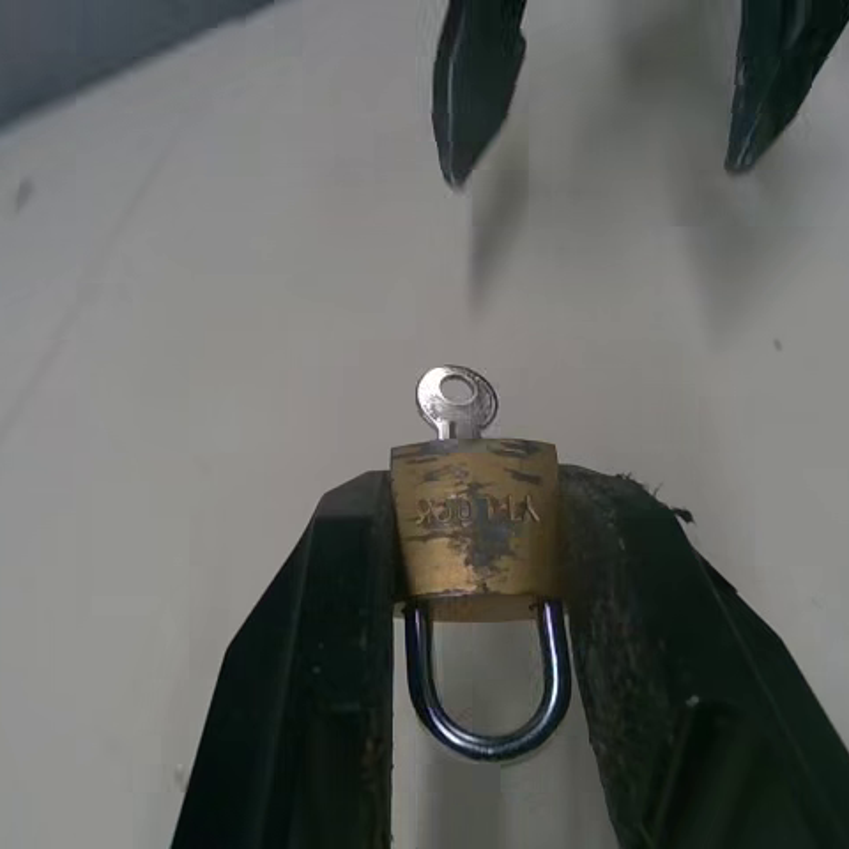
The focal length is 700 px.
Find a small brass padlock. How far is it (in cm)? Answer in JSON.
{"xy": [476, 503], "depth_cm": 8.6}
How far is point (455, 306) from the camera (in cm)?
21.2
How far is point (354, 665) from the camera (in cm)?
6.2
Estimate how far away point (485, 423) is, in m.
0.101
